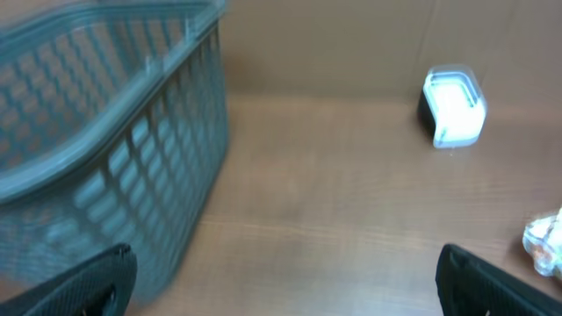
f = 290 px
the spot at (435, 28) depth from viewpoint: 57.2cm
depth of the spot at (428, 253): 38.9cm
true distance the spot at (198, 161) to the spot at (448, 205): 38.8cm
depth at the spot at (152, 32): 49.4cm
nearer item, the spot at (198, 161) vs the spot at (159, 21): The spot at (198, 161)
measured distance the spot at (428, 253) to the spot at (480, 243): 7.7cm
depth of the spot at (480, 243): 39.3cm
measured depth of the spot at (448, 205): 44.0cm
